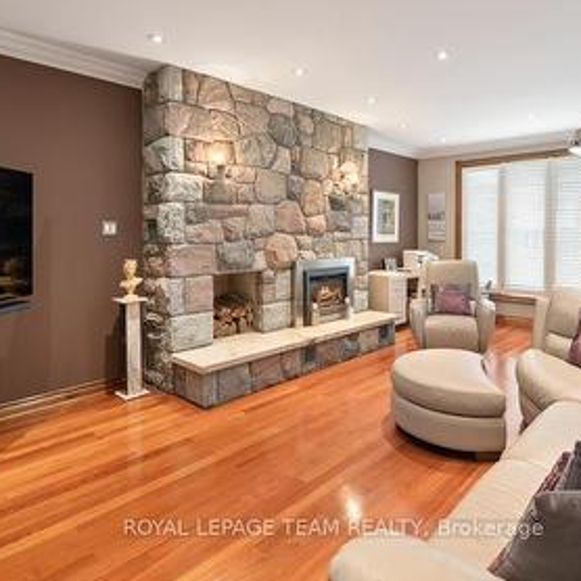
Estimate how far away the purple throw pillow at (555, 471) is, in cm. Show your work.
Opposite edges: (569, 451), (540, 493)
Actual size: about 14.6 cm
Size in the image = sqrt((569 - 540)^2 + (493 - 451)^2) = 51 px
Focal length: about 430 px
Distance from the camera = focal length * actual size / size in the image = 430 * 14.6 / 51 = 123.1 cm
